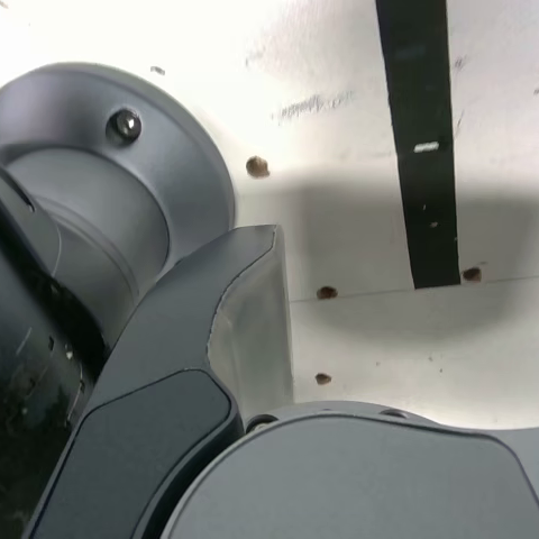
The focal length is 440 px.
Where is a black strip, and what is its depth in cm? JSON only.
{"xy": [412, 25], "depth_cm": 13.2}
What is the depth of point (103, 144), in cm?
15.0
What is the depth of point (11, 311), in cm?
10.0
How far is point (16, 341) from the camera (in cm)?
10.0
